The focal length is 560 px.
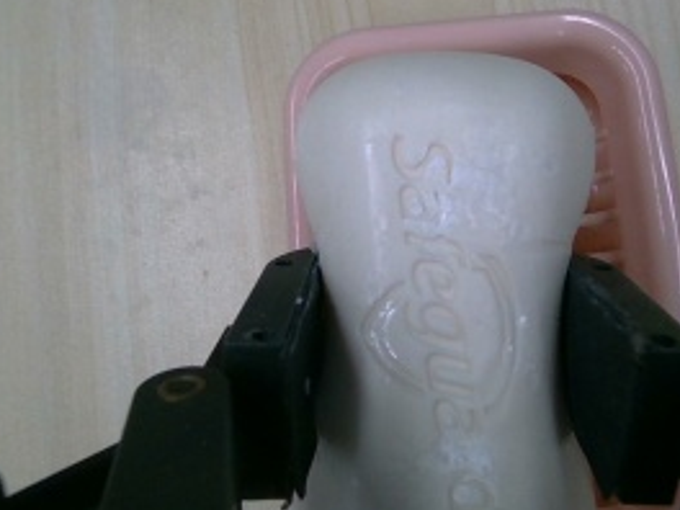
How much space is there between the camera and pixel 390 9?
0.535 ft

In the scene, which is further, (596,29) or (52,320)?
(52,320)

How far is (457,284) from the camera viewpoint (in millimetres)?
71

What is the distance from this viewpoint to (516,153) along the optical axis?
7.3cm

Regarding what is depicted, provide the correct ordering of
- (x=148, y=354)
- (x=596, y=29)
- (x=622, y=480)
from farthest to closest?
(x=148, y=354)
(x=596, y=29)
(x=622, y=480)

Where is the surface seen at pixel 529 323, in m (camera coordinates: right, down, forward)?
(0.025, 0.009, 0.072)

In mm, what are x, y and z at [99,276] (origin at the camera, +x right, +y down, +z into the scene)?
(-68, 6, 165)

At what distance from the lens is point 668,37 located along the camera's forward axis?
152 mm

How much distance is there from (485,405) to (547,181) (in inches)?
1.20

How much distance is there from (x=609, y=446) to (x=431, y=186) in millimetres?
40

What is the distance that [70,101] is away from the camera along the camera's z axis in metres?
0.17

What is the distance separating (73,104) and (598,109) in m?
0.15

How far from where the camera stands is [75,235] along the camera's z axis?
0.548 feet

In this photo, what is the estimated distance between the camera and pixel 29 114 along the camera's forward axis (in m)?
0.17

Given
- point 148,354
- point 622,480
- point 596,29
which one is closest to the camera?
point 622,480

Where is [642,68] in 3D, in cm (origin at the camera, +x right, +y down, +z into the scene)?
(6.8, -4.2, 11.9)

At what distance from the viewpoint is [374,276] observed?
74 mm

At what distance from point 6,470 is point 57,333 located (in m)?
0.04

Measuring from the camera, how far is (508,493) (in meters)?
0.07

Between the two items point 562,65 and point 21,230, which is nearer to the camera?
point 562,65

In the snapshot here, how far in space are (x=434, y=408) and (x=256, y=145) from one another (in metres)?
0.11

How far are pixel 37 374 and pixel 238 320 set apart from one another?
0.386ft

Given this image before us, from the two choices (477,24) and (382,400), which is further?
(477,24)
